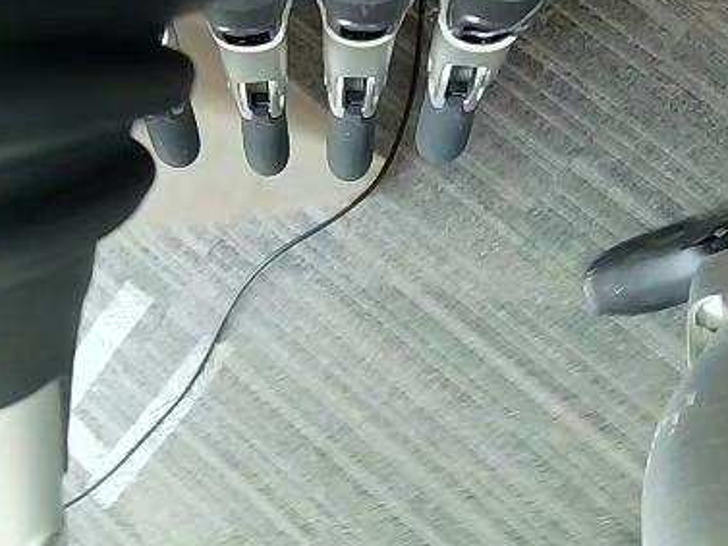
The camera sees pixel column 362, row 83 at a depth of 17.3 cm.
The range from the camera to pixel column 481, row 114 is 58.8 cm.
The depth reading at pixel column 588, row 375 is 62.3 cm.
